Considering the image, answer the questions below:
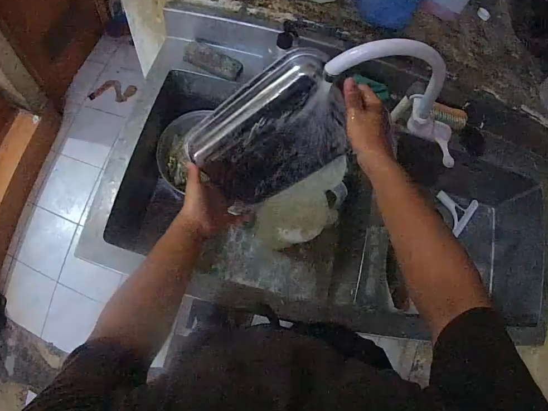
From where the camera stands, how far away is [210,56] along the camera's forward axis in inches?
28.14

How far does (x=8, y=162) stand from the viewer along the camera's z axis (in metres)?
1.252

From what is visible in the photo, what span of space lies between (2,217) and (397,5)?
173.3 centimetres

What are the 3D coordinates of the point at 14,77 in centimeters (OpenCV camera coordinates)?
(-124.4, -57.8, 120.4)

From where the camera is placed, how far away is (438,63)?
1.399 ft

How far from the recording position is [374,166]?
0.457m

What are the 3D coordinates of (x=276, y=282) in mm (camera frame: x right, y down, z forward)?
(8, 198, 861)

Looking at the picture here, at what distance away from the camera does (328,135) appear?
51.7 cm

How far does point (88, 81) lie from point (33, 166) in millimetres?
543

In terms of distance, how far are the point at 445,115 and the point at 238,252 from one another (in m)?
0.624

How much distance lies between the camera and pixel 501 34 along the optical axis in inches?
28.49

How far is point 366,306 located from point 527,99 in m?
0.668

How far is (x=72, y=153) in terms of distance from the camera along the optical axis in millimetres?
1503

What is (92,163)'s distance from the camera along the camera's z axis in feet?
5.051

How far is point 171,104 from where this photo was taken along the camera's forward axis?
78.2 cm

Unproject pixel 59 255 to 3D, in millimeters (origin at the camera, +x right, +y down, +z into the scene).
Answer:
(-991, 260, 1360)
